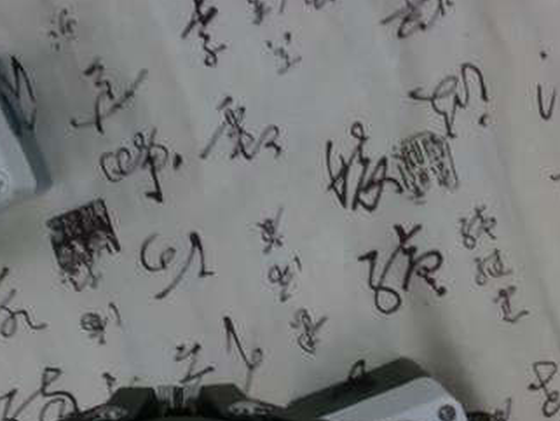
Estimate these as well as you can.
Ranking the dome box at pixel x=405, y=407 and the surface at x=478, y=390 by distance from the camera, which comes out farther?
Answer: The surface at x=478, y=390 is the farther one.
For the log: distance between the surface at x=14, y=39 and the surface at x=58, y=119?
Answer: Approximately 4.5 centimetres.
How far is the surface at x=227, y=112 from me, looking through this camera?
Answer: Looks like 38.7 centimetres.
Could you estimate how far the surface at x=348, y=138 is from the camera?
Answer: Approximately 39.2 centimetres.
